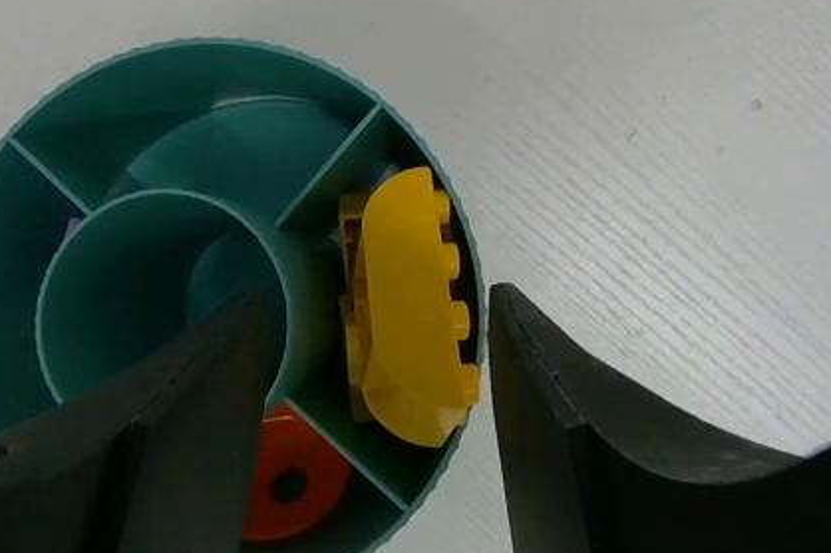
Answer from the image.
1. Hey, can you tell whether the gripper is left or right of the central cup in this picture?
Right.
2. Horizontal direction for moving the yellow lego at (x=412, y=380) to the central cup? (left/right)
Left.
3. Assuming the central cup stays put, should the yellow lego at (x=412, y=380) be carried down or up in the picture to reach it?
Up.
